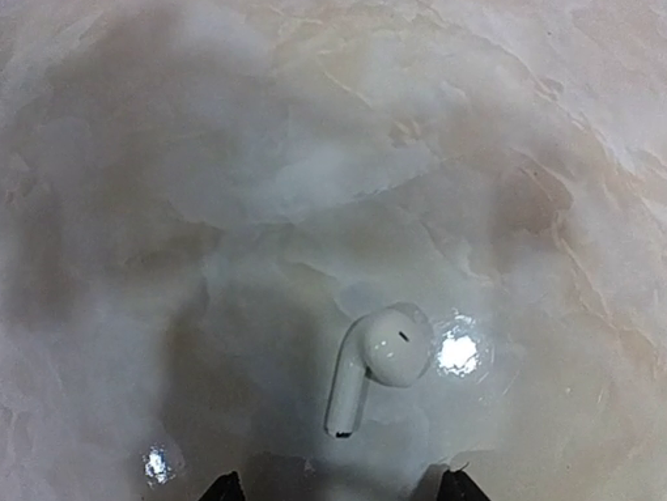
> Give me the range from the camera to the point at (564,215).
Its depth is about 10.9 cm.
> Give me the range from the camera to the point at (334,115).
Its depth is about 12.0 cm.
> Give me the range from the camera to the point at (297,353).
Its depth is about 10.4 cm.
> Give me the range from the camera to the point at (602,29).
Its depth is about 12.6 cm.
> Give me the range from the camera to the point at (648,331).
Its depth is about 10.0 cm.
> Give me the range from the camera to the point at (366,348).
Its depth is about 9.3 cm.
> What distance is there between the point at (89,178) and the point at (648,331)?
Roughly 16.7 cm.
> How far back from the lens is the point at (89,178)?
Somewhere near 12.0 cm.
